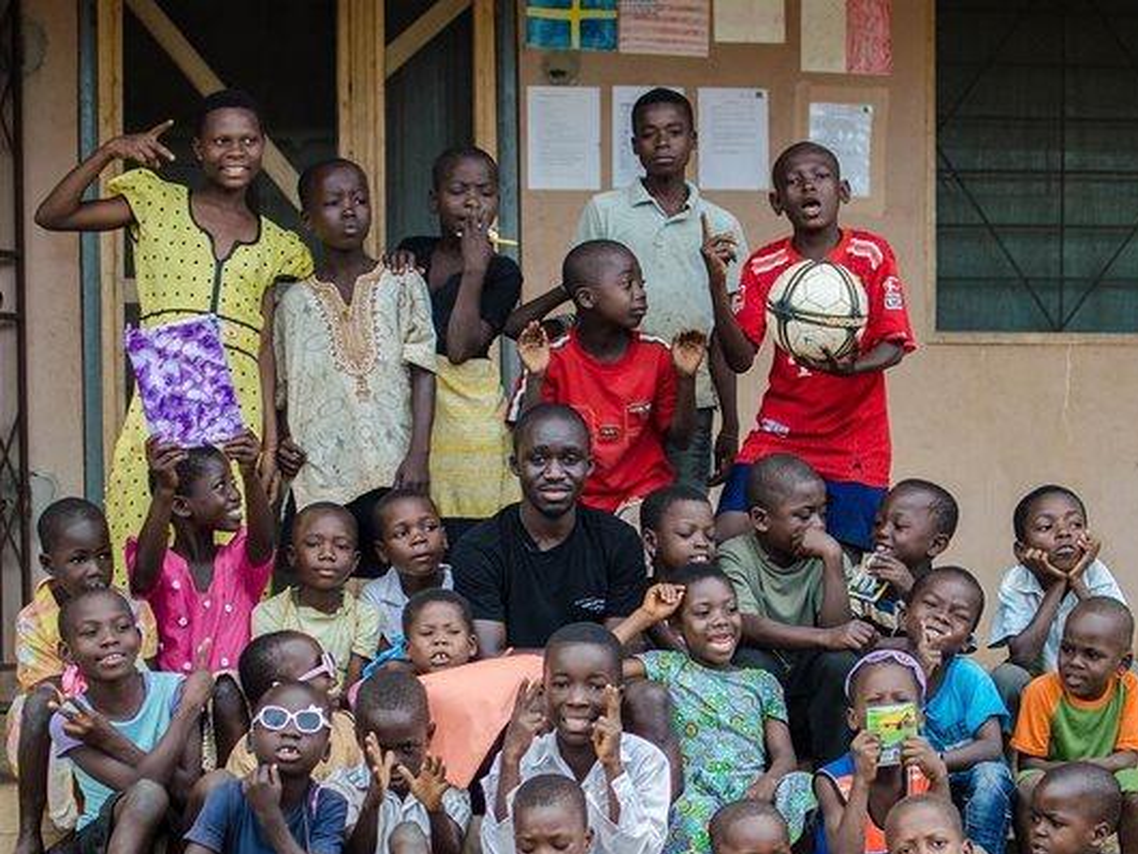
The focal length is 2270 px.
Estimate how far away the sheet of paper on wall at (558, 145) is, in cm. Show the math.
Edges: (562, 86), (562, 192)
Real size ≈ 35.6 cm
Apparent size = 192 - 86 = 106 px
Depth = focal length · real size / apparent size = 2270 · 35.6 / 106 = 762.4 cm
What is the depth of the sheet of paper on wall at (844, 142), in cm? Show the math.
Edges: (854, 102), (854, 197)
Real size ≈ 32.9 cm
Apparent size = 197 - 102 = 95 px
Depth = focal length · real size / apparent size = 2270 · 32.9 / 95 = 786.1 cm
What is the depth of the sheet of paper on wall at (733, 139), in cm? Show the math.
Edges: (733, 87), (733, 192)
Real size ≈ 35.6 cm
Apparent size = 192 - 87 = 105 px
Depth = focal length · real size / apparent size = 2270 · 35.6 / 105 = 769.6 cm
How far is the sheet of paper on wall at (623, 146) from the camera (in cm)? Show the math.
Edges: (629, 85), (626, 185)
Real size ≈ 33.8 cm
Apparent size = √((629 - 626)² + (185 - 85)²) = 100 px
Depth = focal length · real size / apparent size = 2270 · 33.8 / 100 = 767.3 cm
